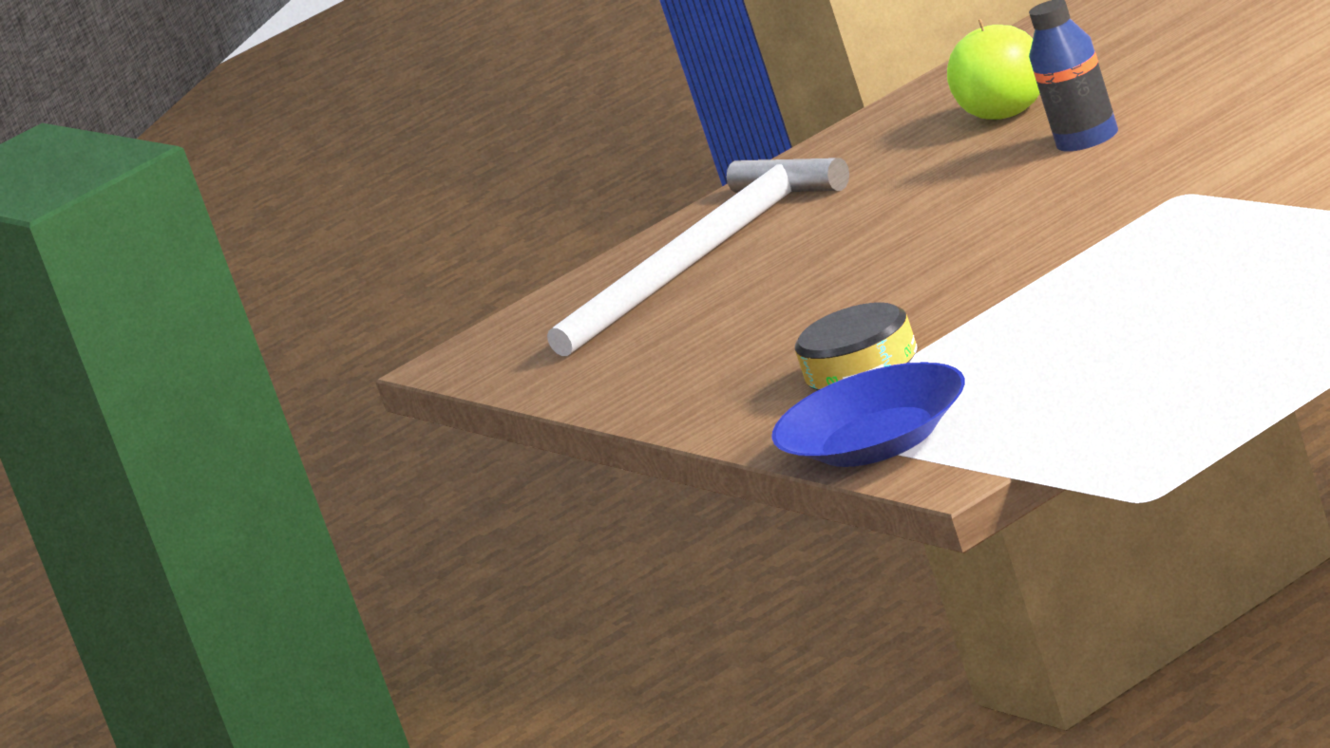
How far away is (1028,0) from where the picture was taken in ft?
15.499

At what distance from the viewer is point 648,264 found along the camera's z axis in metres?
3.819

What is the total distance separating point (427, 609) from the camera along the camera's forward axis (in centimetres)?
569.5

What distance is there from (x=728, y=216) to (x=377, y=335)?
2813 mm

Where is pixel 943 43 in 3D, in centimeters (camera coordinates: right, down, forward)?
(26.9, -31.9, 467.2)

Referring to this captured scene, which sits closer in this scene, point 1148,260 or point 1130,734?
point 1148,260

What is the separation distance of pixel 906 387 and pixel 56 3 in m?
4.536

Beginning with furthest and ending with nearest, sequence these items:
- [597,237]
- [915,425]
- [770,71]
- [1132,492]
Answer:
[597,237] > [770,71] > [915,425] > [1132,492]

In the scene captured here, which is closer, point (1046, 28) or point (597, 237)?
point (1046, 28)

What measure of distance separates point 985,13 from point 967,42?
779mm

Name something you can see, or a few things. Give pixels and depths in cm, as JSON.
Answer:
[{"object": "bottle", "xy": [1069, 80], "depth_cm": 379.7}, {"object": "hammer", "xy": [700, 239], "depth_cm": 385.3}]

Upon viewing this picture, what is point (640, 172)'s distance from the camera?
6.945 meters

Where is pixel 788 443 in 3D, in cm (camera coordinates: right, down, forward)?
(8.6, 4.9, 339.5)

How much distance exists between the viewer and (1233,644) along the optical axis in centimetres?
493.2

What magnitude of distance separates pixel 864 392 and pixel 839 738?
5.292ft

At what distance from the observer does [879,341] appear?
11.440ft

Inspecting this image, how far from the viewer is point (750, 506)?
223.29 inches

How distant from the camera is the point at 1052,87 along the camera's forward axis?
3804 mm
